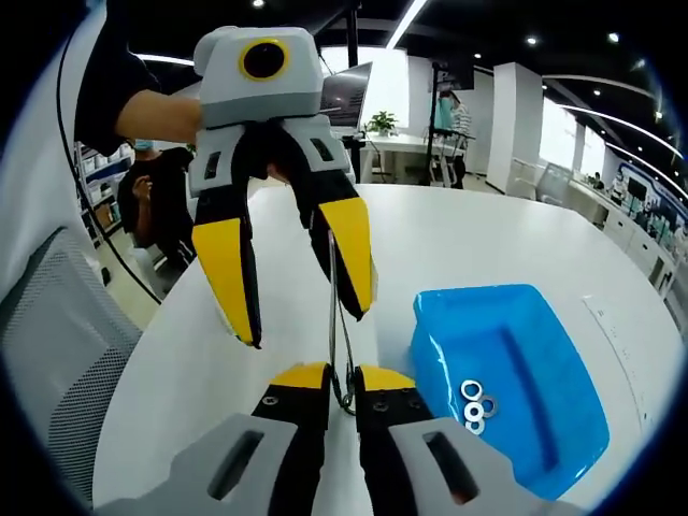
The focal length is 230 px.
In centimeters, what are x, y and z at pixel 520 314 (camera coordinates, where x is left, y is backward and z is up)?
(-15.7, -15.5, -4.6)

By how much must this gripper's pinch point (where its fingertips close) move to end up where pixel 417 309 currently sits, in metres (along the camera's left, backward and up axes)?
(-0.043, -0.016, 0.031)

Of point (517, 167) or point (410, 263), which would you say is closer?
point (410, 263)

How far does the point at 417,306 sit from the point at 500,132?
14.309ft

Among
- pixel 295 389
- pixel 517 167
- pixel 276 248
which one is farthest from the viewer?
pixel 517 167

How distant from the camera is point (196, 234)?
0.075 meters

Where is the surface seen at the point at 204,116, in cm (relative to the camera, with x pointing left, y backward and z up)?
(8.4, -9.6, 8.7)

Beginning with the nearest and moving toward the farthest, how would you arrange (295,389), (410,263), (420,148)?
(295,389) < (410,263) < (420,148)

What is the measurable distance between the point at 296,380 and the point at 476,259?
28.1 centimetres

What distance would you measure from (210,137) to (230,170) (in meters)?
0.040

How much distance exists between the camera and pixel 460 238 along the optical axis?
1.055 ft

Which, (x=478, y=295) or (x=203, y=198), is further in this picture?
(x=478, y=295)

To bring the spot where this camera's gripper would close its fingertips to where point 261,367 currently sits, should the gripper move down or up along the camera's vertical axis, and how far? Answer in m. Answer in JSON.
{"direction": "down", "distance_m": 0.021}

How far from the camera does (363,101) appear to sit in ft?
1.721

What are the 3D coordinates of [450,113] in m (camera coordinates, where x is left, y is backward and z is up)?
(-0.761, -1.250, 1.075)

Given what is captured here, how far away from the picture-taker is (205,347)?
166 mm

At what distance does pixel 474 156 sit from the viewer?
356.3 cm

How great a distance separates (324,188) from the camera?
98 mm

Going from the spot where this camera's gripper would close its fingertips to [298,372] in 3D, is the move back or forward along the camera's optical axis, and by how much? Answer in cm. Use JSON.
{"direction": "back", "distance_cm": 3.6}

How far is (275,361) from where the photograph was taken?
0.530 feet

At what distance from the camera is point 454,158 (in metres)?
1.878

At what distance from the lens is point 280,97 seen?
104 millimetres

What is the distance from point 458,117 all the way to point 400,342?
1.813 metres

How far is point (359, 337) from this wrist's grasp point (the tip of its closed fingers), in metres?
0.058

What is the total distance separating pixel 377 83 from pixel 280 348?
4.436 m

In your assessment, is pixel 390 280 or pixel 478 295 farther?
pixel 390 280

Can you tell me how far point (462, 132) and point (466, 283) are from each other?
1.691m
